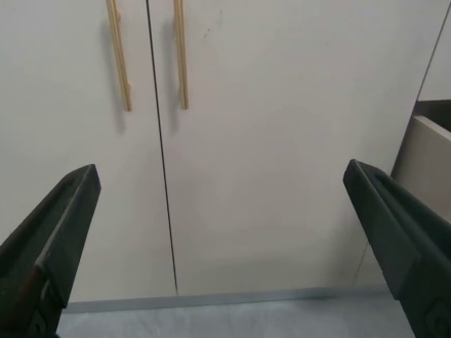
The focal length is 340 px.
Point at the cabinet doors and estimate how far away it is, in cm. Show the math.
Pixel: (282, 155)
Edges: (164, 146), (399, 146)
Apparent size = 399 - 164 = 235 px
Physical size ≈ 39.6 cm
Depth = focal length * physical size / apparent size = 340 * 39.6 / 235 = 57.3 cm
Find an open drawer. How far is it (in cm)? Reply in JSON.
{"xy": [442, 164], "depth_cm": 49.7}
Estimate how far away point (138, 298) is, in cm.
74.0
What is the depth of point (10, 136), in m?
0.502
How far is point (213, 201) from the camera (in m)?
0.598
